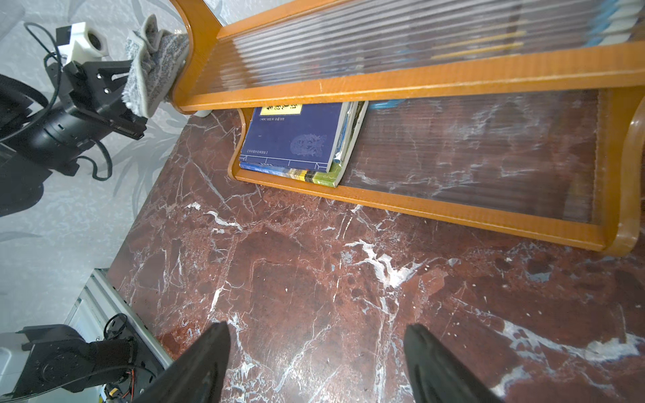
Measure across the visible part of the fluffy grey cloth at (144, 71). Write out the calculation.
True size ≈ 11.4 cm
Opposite edges: (127, 106), (165, 29)
Apparent size = √((165 − 127)² + (106 − 29)²) = 86 px
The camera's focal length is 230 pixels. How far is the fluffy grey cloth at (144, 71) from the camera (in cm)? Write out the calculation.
Distance = focal length × true size / apparent size = 230 × 11.4 / 86 = 30.5 cm
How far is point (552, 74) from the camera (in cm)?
12.7
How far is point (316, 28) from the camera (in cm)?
25.2
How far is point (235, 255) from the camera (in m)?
0.398
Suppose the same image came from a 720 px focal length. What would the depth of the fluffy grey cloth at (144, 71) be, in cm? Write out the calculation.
Distance = focal length × true size / apparent size = 720 × 11.4 / 86 = 95.4 cm
